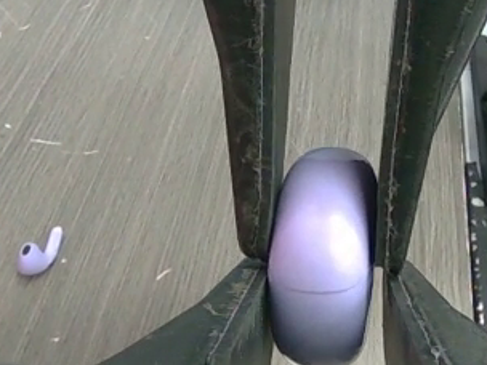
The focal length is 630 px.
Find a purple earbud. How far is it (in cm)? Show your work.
Location: (34, 260)
Edges: (17, 266), (61, 242)
Size in pixels = √((61 - 17)² + (266 - 242)²) = 50 px
Actual size ≈ 2.4 cm
Distance = focal length · actual size / size in pixels = 630 · 2.4 / 50 = 30.2 cm
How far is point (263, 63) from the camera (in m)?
0.108
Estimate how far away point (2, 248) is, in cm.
31.6
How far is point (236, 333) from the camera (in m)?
0.094
